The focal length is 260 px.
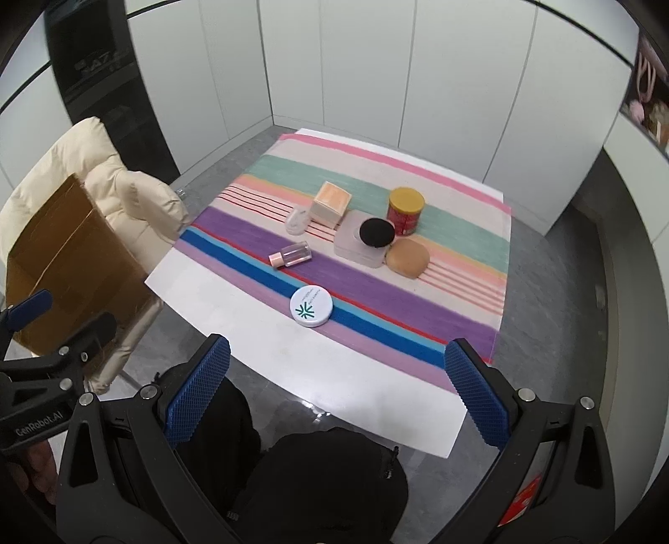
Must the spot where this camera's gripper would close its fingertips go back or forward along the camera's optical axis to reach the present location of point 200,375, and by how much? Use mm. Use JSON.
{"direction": "back", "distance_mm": 51}

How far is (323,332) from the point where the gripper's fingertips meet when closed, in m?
0.206

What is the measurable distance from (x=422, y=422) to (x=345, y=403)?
10.0 centimetres

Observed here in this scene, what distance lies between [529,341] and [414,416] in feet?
2.607

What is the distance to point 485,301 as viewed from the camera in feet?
1.134

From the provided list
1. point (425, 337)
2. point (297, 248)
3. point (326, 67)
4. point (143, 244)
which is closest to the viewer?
point (425, 337)

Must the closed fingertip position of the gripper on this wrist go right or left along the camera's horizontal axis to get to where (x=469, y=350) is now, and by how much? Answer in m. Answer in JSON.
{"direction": "right", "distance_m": 0.052}

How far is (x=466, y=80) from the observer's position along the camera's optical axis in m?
0.742

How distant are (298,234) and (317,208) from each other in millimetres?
54

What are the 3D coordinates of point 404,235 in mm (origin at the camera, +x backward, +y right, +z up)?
(-411, 113, 46)

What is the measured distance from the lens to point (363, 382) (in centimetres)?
29.1

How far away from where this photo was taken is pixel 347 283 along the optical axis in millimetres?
367

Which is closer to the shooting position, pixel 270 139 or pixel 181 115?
pixel 181 115

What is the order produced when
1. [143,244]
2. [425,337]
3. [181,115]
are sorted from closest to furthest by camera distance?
[425,337]
[143,244]
[181,115]

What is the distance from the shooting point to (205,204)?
1.125 meters

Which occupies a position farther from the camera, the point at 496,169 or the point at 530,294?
the point at 496,169

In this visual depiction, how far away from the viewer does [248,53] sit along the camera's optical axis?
1.026 m

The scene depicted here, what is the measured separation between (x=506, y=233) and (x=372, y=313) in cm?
32.3

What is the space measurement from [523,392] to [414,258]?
0.319 meters

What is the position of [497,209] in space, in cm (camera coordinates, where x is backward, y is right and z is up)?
(-45.8, 34.2, 11.6)

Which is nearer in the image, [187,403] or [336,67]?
[187,403]

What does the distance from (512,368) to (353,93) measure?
54.71 inches

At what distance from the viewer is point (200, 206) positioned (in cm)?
111.5

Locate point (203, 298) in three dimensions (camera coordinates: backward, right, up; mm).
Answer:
(-353, -201, -54)

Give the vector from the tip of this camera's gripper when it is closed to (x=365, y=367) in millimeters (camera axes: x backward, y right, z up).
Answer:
(-172, 36, -93)

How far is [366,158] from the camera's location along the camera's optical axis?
21.15 inches

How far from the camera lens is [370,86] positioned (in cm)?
101.2
